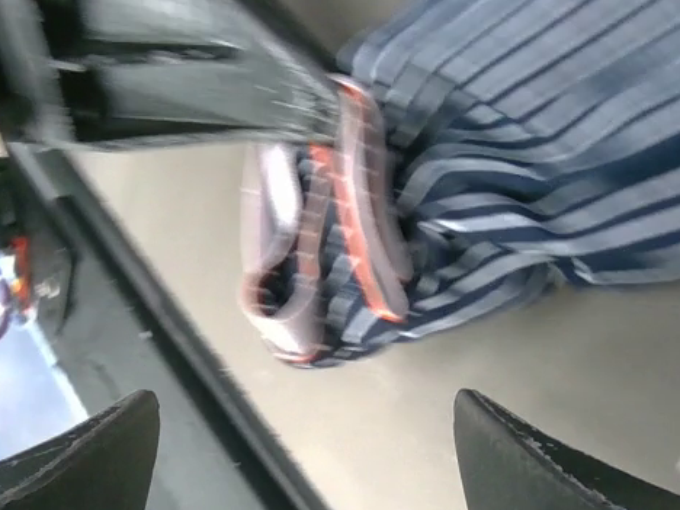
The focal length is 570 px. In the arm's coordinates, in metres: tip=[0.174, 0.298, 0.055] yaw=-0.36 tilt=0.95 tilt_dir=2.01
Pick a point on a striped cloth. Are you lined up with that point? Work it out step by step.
Striped cloth: pixel (587, 119)
Where the gripper would land if it went straight down: (417, 359)
Gap right in the picture ≈ 0.045 m
Gap up in the picture ≈ 0.070 m
Picture right, in the arm's axes = (cos(yaw), sin(yaw)) = (cos(-0.36), sin(-0.36)) = (0.936, -0.352)
Picture up, in the arm's axes = (-sin(yaw), cos(yaw)) = (0.352, 0.936)
Move = gap right × picture right + gap up × picture up = 0.045 × (0.936, -0.352) + 0.070 × (0.352, 0.936) = (0.067, 0.050) m
New position = tip + move = (0.174, 0.298) + (0.067, 0.050) = (0.241, 0.348) m
Distance to move = √(0.067² + 0.050²) = 0.084 m
Lined up (within 0.02 m)? 0.084 ≥ 0.02, so no
